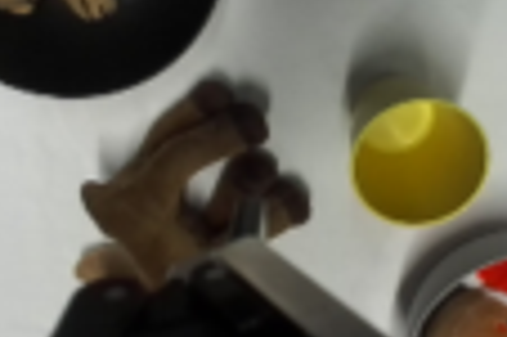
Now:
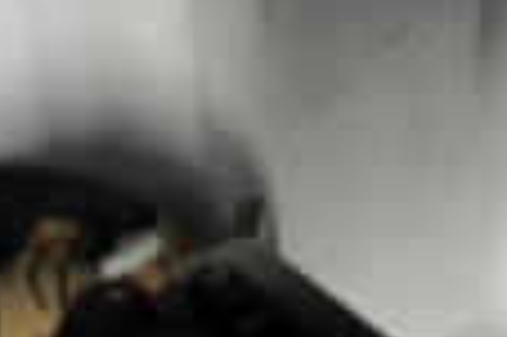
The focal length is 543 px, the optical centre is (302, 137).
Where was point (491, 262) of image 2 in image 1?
out of view
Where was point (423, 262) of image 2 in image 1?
out of view
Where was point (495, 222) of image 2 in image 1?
out of view
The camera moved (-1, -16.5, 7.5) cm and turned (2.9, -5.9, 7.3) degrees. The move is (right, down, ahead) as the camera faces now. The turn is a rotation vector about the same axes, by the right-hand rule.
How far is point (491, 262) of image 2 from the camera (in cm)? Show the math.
In image 1: out of view, so can't triangulate
Estimated depth ≈ 26.9 cm
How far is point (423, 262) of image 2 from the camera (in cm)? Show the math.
In image 1: out of view, so can't triangulate
Estimated depth ≈ 27.0 cm
